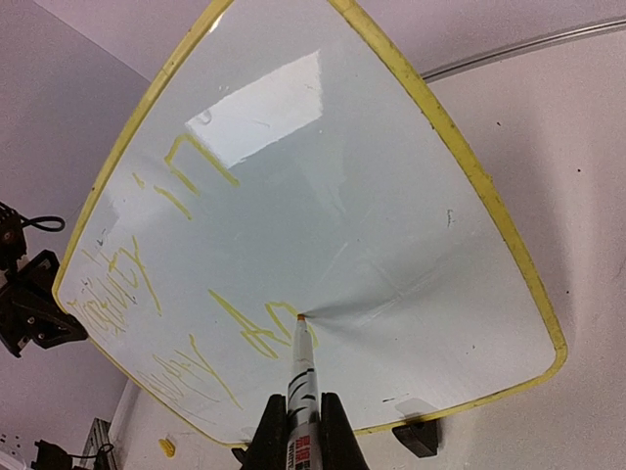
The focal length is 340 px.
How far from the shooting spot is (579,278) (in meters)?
0.151

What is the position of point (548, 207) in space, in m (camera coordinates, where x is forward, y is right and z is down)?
(0.187, 0.164, -0.019)

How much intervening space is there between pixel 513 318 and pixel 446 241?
47 millimetres

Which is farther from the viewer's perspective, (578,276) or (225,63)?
(578,276)

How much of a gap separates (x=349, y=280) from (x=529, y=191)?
16.9 centimetres

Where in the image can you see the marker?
[301, 363]

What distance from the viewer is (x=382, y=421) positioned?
0.562 feet

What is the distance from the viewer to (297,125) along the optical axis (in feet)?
0.337

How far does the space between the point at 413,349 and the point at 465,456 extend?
0.294ft

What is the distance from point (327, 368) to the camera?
0.160m

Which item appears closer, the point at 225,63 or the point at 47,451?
the point at 225,63

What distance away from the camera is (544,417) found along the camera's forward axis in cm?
13.0

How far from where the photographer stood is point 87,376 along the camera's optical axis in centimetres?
58.2

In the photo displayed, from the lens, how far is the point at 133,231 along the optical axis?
5.93 inches

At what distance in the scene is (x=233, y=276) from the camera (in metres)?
0.145

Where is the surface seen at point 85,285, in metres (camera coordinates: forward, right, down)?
(0.195, -0.151, 0.034)

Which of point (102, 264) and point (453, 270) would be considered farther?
point (102, 264)

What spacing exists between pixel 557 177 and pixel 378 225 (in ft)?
0.573
